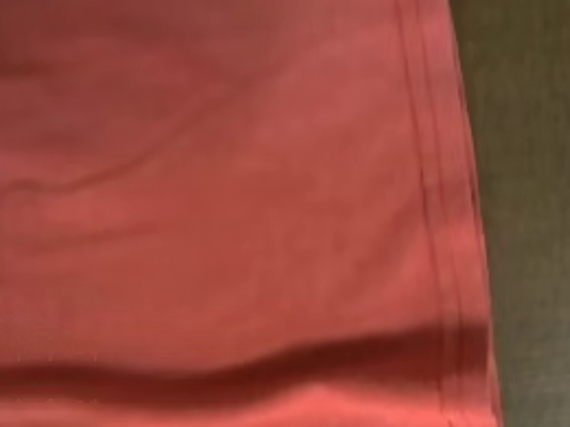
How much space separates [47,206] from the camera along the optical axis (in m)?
0.246

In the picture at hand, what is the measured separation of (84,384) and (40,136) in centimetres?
8.3

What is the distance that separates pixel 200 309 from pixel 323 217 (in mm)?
51

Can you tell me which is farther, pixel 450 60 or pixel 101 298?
pixel 101 298

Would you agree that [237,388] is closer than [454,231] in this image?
No

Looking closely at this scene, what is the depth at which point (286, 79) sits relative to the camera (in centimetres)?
22.2

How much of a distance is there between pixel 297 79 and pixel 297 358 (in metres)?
0.087

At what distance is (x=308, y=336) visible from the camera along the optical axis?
22.6 centimetres

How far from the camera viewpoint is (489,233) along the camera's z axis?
0.690 feet

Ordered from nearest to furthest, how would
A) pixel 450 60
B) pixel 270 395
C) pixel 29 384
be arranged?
pixel 450 60 → pixel 270 395 → pixel 29 384

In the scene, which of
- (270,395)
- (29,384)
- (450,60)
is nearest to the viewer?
(450,60)

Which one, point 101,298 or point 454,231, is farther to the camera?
point 101,298

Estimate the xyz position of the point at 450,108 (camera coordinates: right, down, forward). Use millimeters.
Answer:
(50, -31, 211)

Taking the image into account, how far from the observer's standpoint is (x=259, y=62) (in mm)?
224

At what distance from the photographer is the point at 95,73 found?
238 mm

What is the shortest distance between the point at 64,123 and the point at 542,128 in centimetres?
15.0

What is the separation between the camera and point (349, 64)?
8.54 inches

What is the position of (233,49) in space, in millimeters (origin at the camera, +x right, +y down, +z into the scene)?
(-15, -50, 226)

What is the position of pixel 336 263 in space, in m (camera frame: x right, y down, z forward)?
(0.017, 0.016, 0.222)

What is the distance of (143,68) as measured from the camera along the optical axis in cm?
23.4

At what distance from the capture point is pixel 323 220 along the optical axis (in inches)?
8.77

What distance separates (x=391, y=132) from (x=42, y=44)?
0.377 feet

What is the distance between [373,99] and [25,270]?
0.425ft
